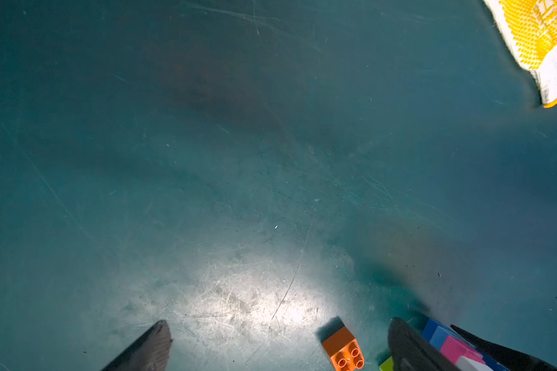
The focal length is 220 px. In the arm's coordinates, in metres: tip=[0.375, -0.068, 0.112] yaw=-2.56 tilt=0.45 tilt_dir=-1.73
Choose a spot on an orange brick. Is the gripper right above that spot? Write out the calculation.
Orange brick: at (343, 350)
Where the gripper would land: (243, 238)
Offset right in the picture ~ 0.095 m
Offset up in the picture ~ -0.113 m
Picture right, in the arm's axes = (cos(yaw), sin(yaw)) = (cos(-2.56), sin(-2.56)) = (-0.836, -0.549)
Picture up, in the arm's axes = (-sin(yaw), cos(yaw)) = (0.549, -0.836)
Move = offset right * picture right + offset up * picture up = 0.095 * (-0.836, -0.549) + (-0.113) * (0.549, -0.836) = (-0.141, 0.042) m
Goal = tip + move = (0.375, -0.068) + (-0.141, 0.042) = (0.234, -0.026) m
Distance to move = sqrt((-0.141)**2 + 0.042**2) = 0.147 m
Lined up (within 0.02 m)? 0.147 >= 0.02, so no
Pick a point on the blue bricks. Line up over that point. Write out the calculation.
Blue bricks: at (438, 335)
Where the gripper would land: (243, 238)
Offset right in the picture ~ 0.223 m
Offset up in the picture ~ -0.130 m
Picture right, in the arm's axes = (cos(yaw), sin(yaw)) = (cos(-2.56), sin(-2.56)) = (-0.836, -0.549)
Picture up, in the arm's axes = (-sin(yaw), cos(yaw)) = (0.549, -0.836)
Move = offset right * picture right + offset up * picture up = 0.223 * (-0.836, -0.549) + (-0.130) * (0.549, -0.836) = (-0.258, -0.014) m
Goal = tip + move = (0.375, -0.068) + (-0.258, -0.014) = (0.117, -0.082) m
Distance to move = sqrt((-0.258)**2 + (-0.014)**2) = 0.258 m
Lined up before moving (within 0.02 m)? 0.258 >= 0.02, so no
